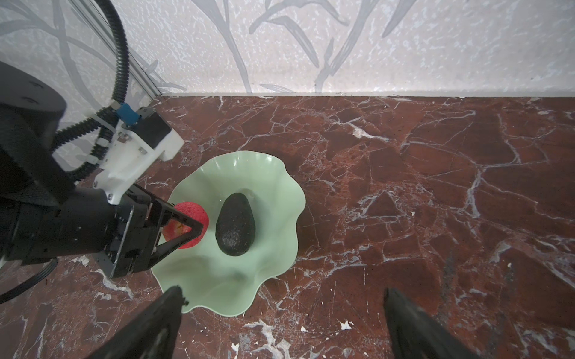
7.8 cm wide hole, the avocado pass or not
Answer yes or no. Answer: yes
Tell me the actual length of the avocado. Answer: 9.0 cm
